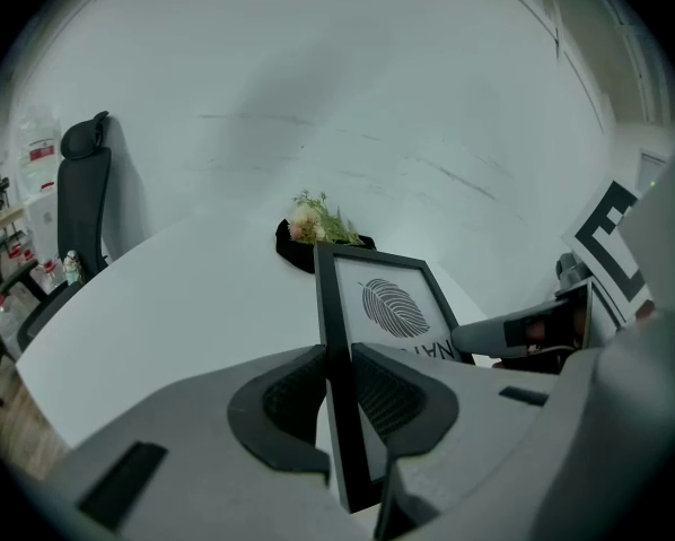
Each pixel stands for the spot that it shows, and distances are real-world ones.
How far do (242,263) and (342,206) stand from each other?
319 millimetres

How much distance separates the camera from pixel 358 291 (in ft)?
0.486

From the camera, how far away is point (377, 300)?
0.492 feet

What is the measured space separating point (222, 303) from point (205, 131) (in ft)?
1.624

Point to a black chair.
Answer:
[80,201]

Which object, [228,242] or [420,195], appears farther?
[420,195]

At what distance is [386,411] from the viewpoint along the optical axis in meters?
0.075

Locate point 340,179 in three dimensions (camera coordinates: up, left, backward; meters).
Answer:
(0.257, -0.008, -0.441)

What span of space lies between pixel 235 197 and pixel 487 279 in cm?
112.0

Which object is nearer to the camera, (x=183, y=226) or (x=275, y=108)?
(x=275, y=108)

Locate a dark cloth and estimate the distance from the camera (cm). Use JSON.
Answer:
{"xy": [291, 249], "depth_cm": 37.1}

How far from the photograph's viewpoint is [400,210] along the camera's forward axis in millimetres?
501

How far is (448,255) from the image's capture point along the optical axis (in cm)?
60.5

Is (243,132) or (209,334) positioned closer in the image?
(209,334)

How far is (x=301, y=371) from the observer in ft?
0.260

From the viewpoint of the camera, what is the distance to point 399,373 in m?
0.073

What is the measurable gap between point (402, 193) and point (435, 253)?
10.71 inches

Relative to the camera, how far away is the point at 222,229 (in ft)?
1.331

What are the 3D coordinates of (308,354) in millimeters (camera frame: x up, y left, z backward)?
(-51, 17, -99)
